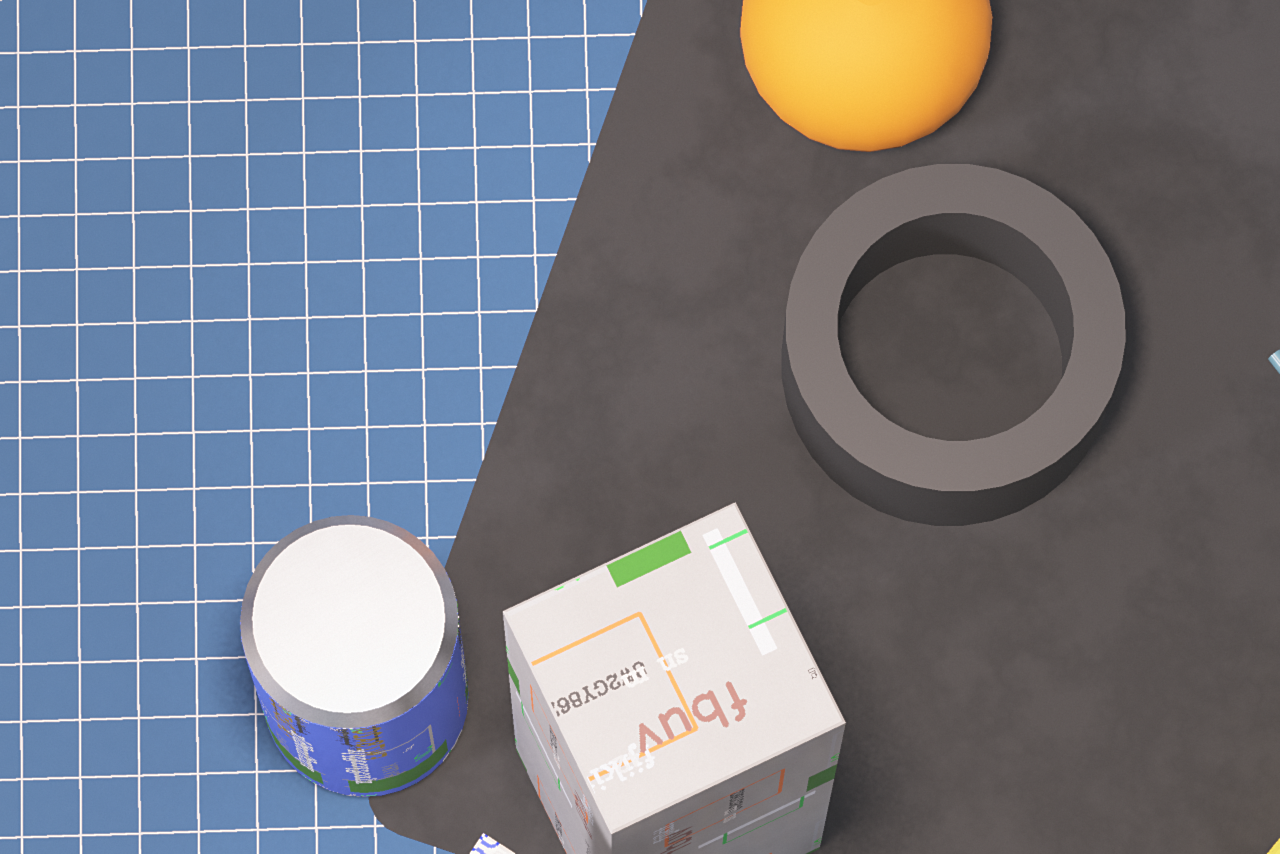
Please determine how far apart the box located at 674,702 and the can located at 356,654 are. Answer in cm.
13 centimetres
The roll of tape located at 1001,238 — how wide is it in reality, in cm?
11 centimetres
